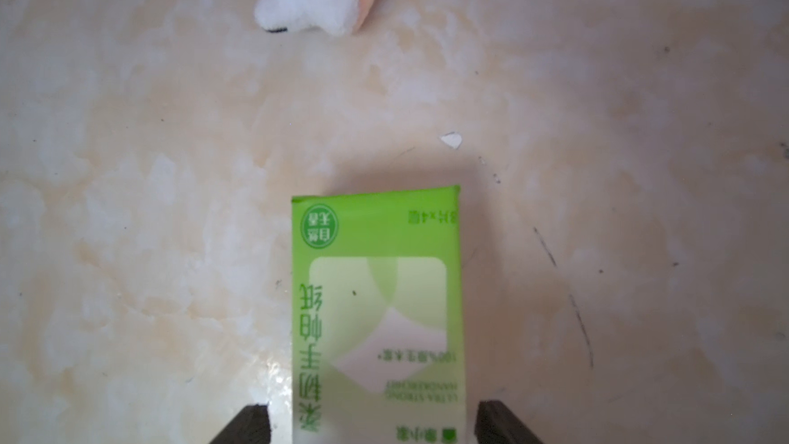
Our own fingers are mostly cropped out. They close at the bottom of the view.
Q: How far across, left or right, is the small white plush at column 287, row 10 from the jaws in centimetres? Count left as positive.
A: +2.9
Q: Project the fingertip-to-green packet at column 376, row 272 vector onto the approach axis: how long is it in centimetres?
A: 1.2
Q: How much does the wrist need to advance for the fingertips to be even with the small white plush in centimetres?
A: 6.8
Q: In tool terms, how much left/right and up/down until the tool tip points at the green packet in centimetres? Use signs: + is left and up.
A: (-0.2, +4.6)
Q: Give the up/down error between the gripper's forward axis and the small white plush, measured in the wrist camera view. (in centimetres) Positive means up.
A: +11.3
